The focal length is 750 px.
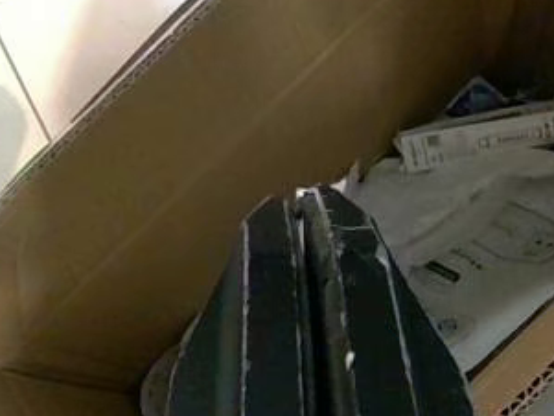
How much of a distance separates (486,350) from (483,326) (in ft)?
0.070

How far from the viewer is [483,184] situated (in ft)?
1.863

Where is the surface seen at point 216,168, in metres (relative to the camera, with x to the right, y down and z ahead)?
(-0.033, -0.023, 0.414)

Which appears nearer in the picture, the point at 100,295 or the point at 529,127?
the point at 100,295

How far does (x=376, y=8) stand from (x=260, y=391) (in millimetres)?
379

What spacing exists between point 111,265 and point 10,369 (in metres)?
0.075

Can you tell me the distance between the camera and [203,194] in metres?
0.425

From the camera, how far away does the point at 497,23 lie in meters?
0.587

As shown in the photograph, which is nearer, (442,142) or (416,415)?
(416,415)

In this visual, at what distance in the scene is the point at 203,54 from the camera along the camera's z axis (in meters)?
0.344

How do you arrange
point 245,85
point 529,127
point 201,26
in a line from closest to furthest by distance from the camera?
point 201,26 < point 245,85 < point 529,127

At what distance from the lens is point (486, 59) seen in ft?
2.087

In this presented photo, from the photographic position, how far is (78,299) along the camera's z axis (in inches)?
15.85

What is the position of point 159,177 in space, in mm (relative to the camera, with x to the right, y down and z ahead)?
(-60, -16, 382)

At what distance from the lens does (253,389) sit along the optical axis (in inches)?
2.69

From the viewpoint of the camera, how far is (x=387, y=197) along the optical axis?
1.913ft

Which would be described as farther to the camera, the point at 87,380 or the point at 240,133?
the point at 87,380

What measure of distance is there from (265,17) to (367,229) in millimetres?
286

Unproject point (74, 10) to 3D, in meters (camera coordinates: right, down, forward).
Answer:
(-0.247, -0.243, 0.887)

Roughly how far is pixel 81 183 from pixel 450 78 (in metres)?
0.365

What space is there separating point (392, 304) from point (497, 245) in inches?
19.70

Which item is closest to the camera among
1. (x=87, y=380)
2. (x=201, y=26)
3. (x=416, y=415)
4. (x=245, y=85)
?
(x=416, y=415)

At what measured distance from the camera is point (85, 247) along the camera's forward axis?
377mm
